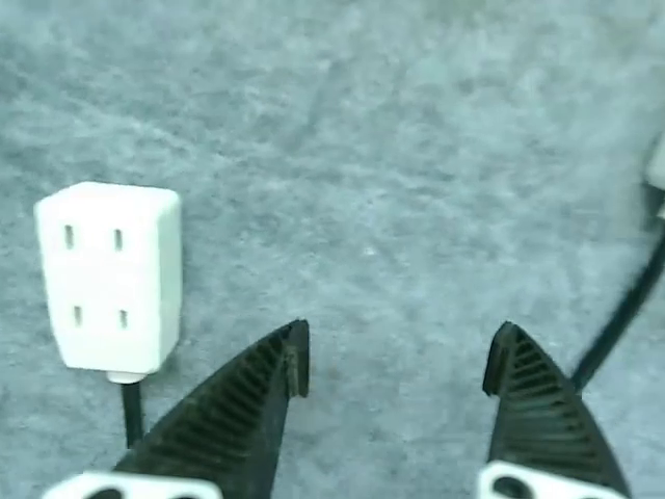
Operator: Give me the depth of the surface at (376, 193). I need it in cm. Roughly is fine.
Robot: About 14 centimeters from the camera.
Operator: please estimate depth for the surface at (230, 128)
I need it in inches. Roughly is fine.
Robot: Close to 5 inches.
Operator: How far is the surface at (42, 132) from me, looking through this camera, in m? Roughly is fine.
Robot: Estimated at 0.13 meters.
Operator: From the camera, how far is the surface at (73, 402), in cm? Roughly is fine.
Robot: 15 centimeters, roughly.
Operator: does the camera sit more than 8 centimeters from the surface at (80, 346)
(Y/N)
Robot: Y.
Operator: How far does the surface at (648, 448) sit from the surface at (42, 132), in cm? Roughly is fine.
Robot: About 22 centimeters, straight-line.
